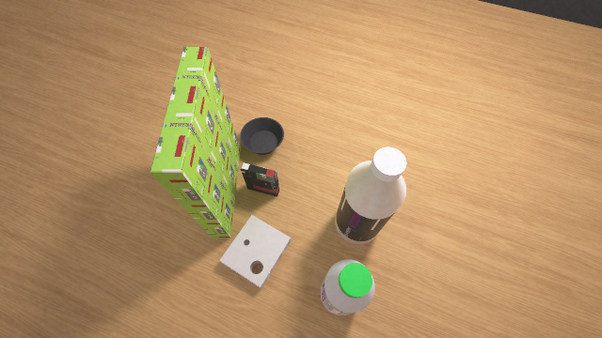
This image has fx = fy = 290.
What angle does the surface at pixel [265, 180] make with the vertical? 1 degree
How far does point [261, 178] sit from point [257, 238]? 8.1 cm
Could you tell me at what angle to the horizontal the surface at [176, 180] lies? 90 degrees
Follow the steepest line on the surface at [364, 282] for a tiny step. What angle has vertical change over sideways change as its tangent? 0 degrees
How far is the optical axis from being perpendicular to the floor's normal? 61 degrees
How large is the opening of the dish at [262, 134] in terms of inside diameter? 6.5 cm
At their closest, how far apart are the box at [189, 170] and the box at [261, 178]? 1.8 cm
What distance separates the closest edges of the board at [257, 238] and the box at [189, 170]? 1.0 cm
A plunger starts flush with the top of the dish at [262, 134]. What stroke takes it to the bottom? 2.0 cm
